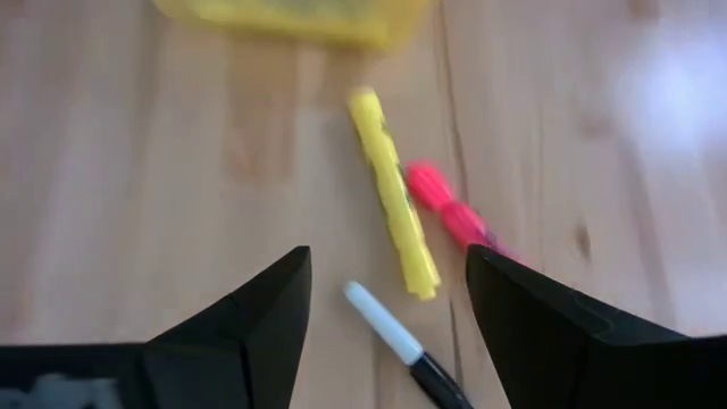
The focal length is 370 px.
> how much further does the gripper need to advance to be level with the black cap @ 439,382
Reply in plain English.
Around 0.045 m to go.
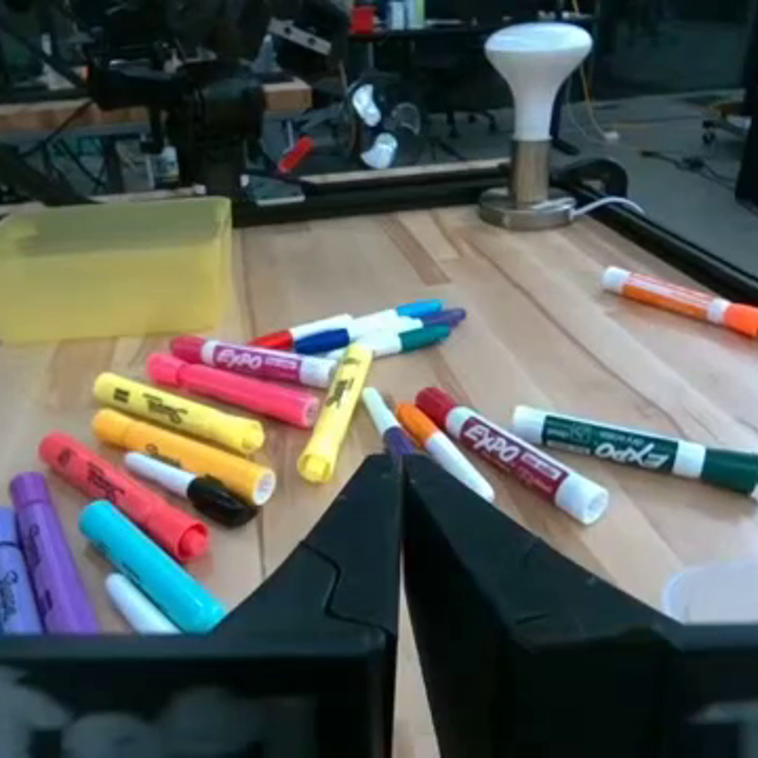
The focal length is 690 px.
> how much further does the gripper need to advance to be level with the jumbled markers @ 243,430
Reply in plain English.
Around 0.236 m to go.
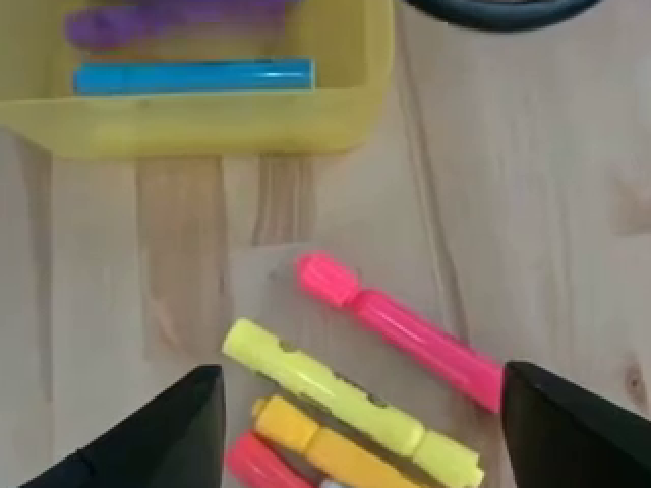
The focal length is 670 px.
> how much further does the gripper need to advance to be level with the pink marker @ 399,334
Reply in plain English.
Around 0.163 m to go.
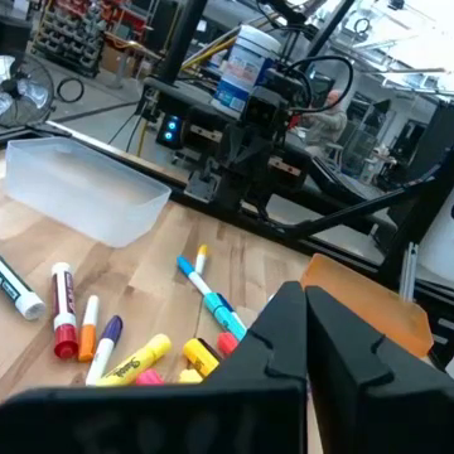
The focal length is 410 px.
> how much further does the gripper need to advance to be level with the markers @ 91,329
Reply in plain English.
Around 0.218 m to go.
